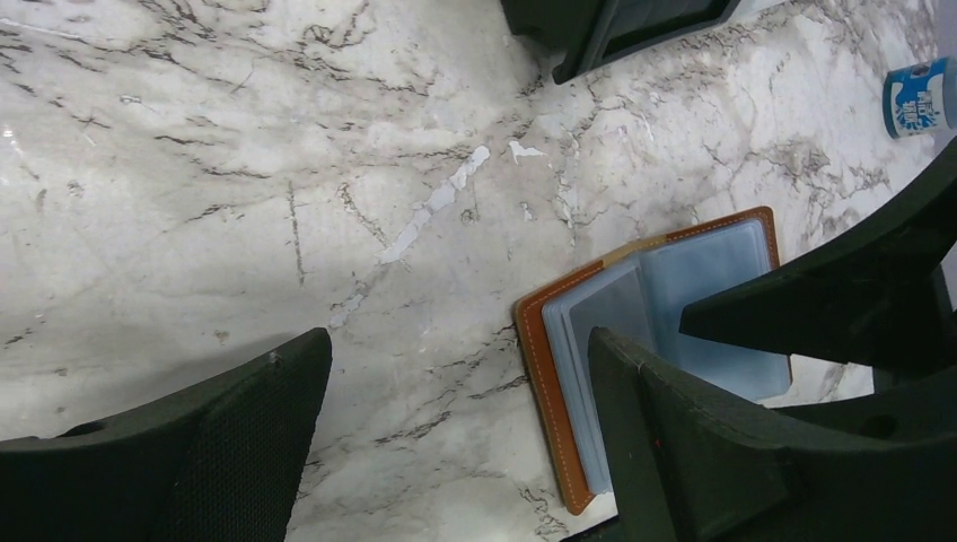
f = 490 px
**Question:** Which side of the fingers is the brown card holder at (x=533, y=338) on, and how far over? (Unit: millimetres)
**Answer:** Roughly 28 mm right.

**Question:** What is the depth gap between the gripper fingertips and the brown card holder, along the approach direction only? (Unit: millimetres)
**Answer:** About 29 mm, forward only.

